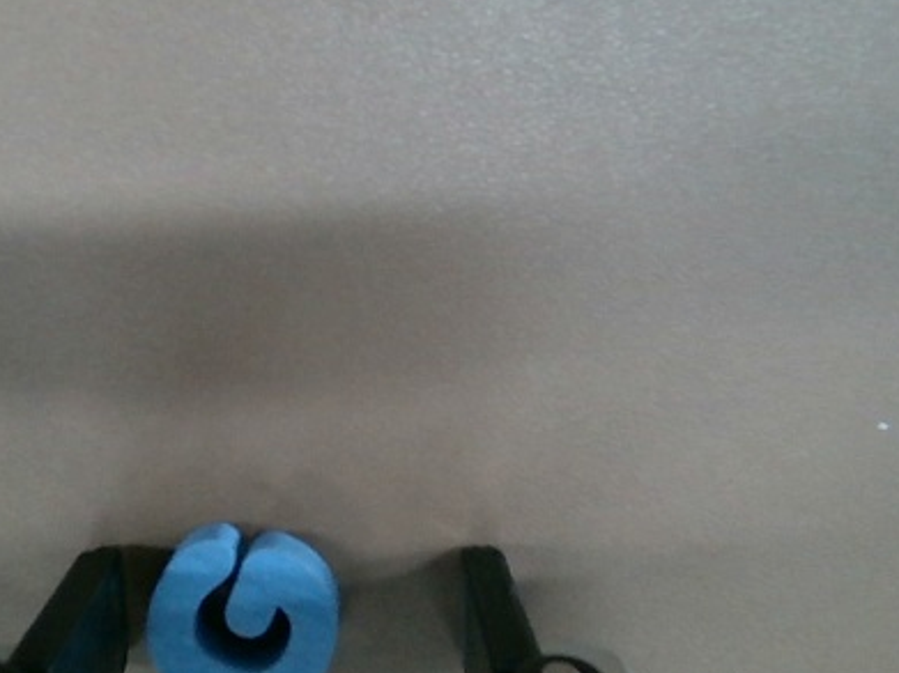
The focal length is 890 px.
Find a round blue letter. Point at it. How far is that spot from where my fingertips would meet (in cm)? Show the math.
Where the fingertips would meet: at (287, 591), depth ≈ 16.4 cm
Round blue letter: at (244, 621), depth ≈ 14.4 cm
Forward = object depth − fingertip depth = 14.4 − 16.4 = -2.0 cm
Right of the fingertips ≈ -0.6 cm
Down from the fingertips ≈ -0.2 cm
Straight-line distance = √(forward² + right² + down²) = √((-2.0)² + (-0.6)² + (-0.2)²) = 2.1 cm
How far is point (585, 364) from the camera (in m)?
0.144
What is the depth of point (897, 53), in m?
0.137
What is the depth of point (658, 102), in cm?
13.9
